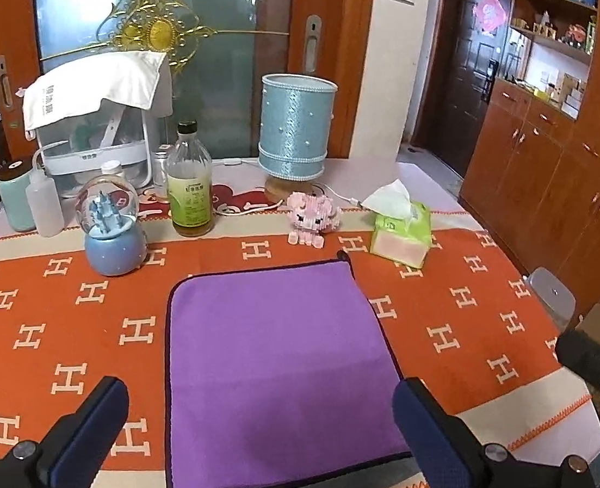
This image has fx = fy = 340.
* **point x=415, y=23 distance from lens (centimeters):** 69.9
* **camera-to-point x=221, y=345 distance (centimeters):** 39.1
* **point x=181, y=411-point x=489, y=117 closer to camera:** point x=181, y=411
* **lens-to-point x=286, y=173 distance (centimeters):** 61.8
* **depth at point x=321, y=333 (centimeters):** 42.7
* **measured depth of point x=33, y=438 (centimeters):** 24.0
